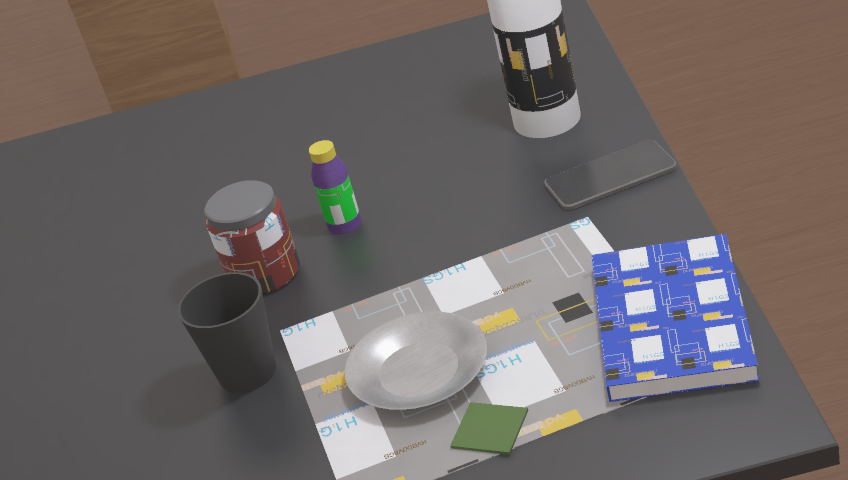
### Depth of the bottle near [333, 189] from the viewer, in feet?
approximately 5.6 feet

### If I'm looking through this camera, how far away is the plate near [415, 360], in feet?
approximately 5.0 feet

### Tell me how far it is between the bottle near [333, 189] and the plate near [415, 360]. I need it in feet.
approximately 0.9 feet

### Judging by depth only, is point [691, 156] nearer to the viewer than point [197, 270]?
no

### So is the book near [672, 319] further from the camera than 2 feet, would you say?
yes

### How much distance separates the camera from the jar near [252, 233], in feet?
approximately 5.3 feet

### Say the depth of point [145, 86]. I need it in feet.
approximately 12.0 feet

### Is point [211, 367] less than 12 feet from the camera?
yes

